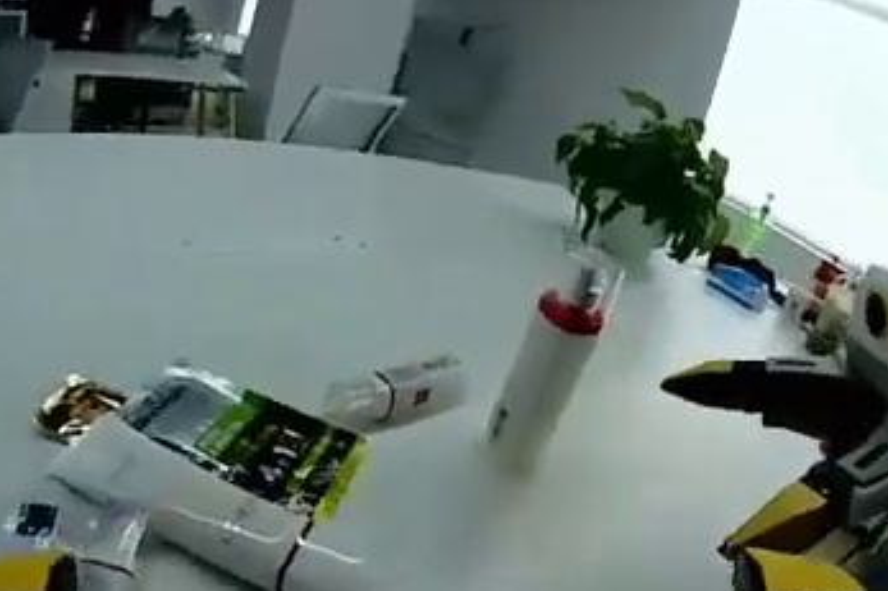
A person faces the camera. To push the small bottle near [569, 318] toward the green packet near [280, 454], which way should they slide it, their right or left?
Answer: Right
If the photo were cut vertically halfway between the potted plant and the green packet near [280, 454], would the potted plant be on the left or right piece?
Answer: Right
If the small bottle near [569, 318] were moved to exactly where the potted plant is, would it look smaller in the photo?
Answer: Yes
If the photo were rotated 90 degrees clockwise, which would be further right: the potted plant or the small bottle near [569, 318]?
Answer: The potted plant
If the two vertical halves of the frame changed places, would the potted plant be found to the right of the centre line?
Answer: No
